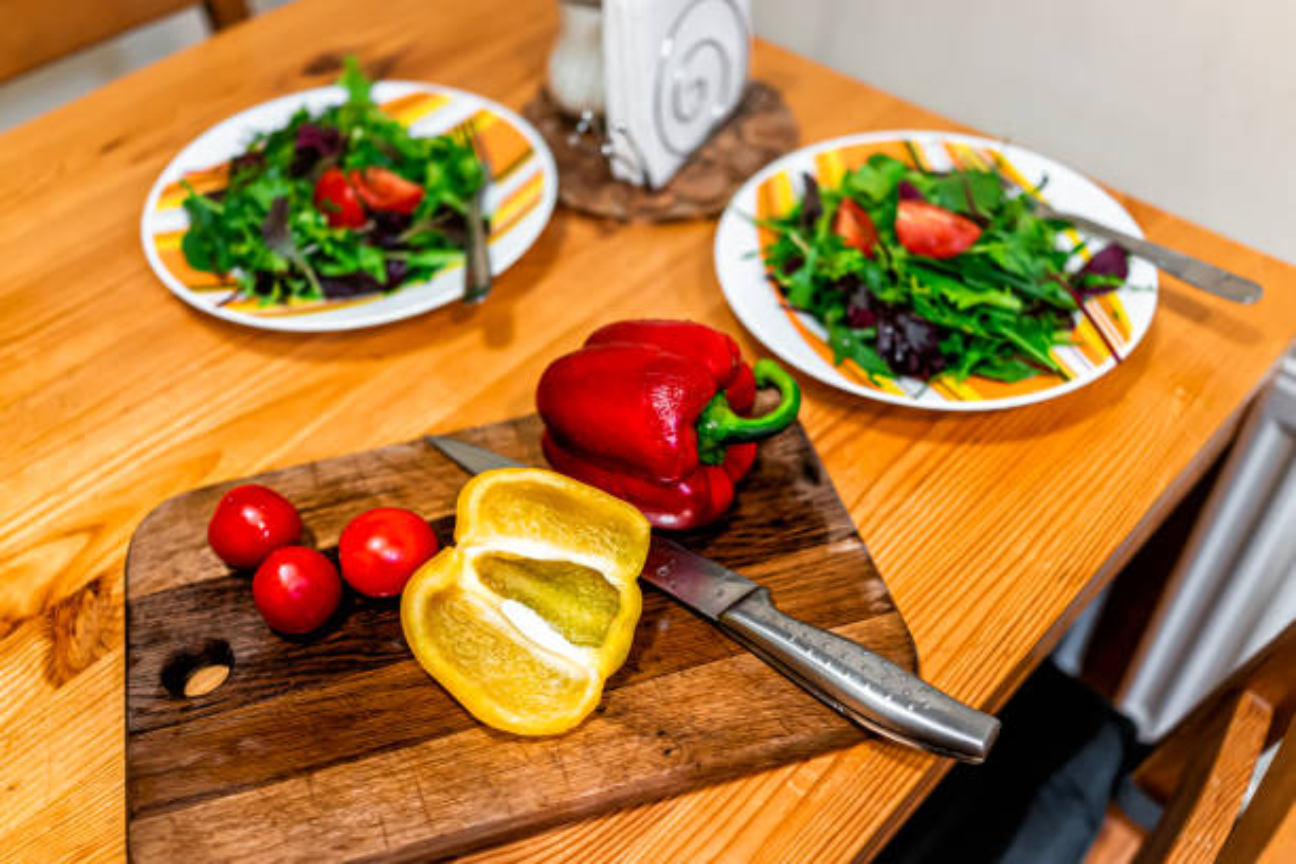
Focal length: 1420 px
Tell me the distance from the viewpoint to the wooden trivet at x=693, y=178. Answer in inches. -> 29.8 inches
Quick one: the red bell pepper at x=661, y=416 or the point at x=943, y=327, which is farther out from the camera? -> the point at x=943, y=327
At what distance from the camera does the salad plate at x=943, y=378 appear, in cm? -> 63.6 centimetres
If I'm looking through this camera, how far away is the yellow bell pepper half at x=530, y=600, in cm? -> 54.5 centimetres
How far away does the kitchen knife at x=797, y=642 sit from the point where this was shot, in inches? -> 20.8 inches
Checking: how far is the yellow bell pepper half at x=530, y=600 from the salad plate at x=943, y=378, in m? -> 0.219 metres
